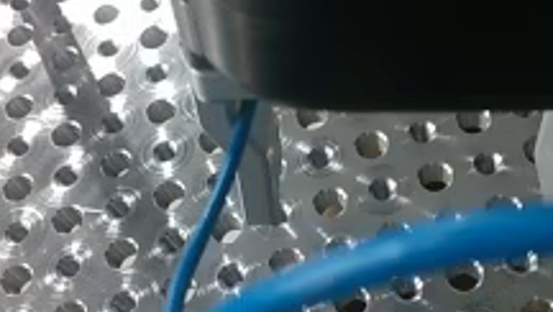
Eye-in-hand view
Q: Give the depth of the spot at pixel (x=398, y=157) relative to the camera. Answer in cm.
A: About 20.5cm from the camera.
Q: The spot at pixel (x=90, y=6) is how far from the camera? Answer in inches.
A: Roughly 10.2in from the viewpoint.
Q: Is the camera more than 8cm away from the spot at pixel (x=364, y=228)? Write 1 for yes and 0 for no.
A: 1
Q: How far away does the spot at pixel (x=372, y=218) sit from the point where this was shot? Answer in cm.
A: That's 19.7cm.
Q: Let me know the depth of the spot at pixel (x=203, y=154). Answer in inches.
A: 8.7in.
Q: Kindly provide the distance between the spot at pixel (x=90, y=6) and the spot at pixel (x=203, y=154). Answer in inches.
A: It's about 2.9in.
